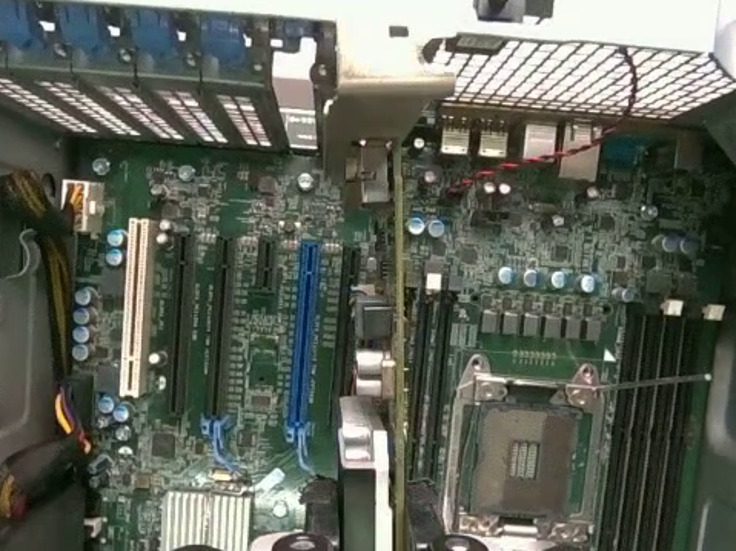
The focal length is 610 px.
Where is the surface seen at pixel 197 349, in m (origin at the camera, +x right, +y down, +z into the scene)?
(-0.085, 0.037, 0.295)

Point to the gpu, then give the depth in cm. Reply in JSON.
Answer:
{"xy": [364, 478], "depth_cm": 13.4}

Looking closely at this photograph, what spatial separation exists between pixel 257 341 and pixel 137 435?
77 millimetres

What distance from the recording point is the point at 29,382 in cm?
26.5

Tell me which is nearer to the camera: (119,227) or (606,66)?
(606,66)

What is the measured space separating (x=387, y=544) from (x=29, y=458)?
0.564 feet

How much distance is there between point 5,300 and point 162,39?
13.6cm

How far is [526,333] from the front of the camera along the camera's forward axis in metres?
0.301

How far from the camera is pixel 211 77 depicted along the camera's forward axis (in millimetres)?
190

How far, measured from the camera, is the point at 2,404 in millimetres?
243

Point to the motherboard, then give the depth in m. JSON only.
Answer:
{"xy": [243, 386], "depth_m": 0.297}

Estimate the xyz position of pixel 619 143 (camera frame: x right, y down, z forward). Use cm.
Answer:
(11.9, -6.2, 29.9)

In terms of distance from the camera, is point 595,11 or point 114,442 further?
point 114,442

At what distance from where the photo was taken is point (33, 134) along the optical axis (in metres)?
0.256

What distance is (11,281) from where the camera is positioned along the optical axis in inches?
9.68

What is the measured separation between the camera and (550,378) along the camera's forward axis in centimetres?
30.7

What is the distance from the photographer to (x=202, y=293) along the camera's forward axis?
0.969ft

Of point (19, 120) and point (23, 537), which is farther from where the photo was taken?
point (19, 120)

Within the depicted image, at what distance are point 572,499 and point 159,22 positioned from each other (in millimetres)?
283
